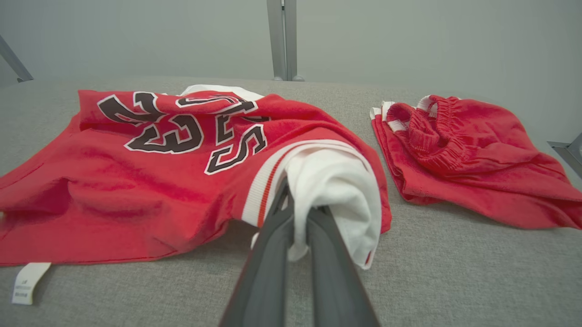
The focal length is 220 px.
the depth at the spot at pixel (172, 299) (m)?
around 0.143m
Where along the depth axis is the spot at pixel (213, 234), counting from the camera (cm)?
around 15.4cm
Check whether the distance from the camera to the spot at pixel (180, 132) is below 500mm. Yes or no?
yes
